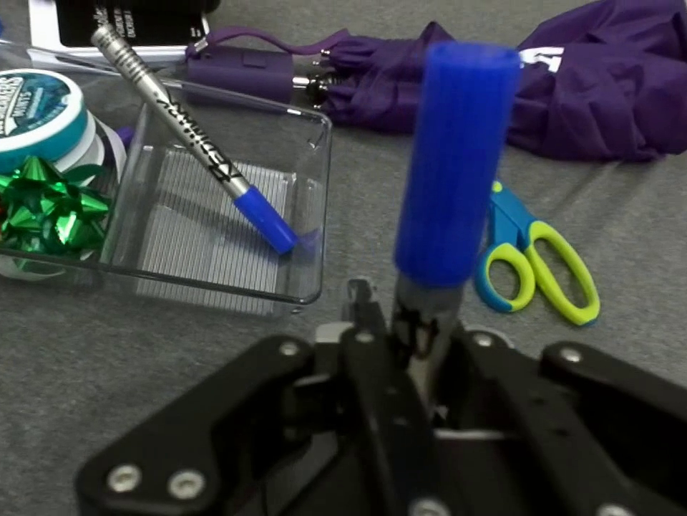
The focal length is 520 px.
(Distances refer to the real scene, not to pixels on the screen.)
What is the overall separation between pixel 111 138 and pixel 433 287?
25.5 cm

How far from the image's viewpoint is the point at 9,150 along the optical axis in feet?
0.812

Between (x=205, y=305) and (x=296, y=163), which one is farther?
(x=296, y=163)

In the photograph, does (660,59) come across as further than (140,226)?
Yes

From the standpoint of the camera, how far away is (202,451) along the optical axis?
0.087m

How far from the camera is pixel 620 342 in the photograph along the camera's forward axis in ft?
1.281

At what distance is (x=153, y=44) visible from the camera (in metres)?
0.365

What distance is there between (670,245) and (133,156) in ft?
1.382

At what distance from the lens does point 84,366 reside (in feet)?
0.896

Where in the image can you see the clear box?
(188,229)

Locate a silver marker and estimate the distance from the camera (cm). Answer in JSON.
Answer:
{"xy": [448, 208], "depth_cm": 11.9}

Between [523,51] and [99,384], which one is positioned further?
[523,51]

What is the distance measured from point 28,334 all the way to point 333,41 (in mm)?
283

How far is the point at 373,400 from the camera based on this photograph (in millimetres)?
96

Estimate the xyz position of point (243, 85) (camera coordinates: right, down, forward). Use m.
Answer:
(-0.070, -0.120, 0.361)

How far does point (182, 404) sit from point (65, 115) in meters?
0.229

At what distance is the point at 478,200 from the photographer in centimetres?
12.0

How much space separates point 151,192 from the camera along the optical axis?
0.330 m

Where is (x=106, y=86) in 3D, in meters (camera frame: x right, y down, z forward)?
(-0.162, -0.117, 0.348)
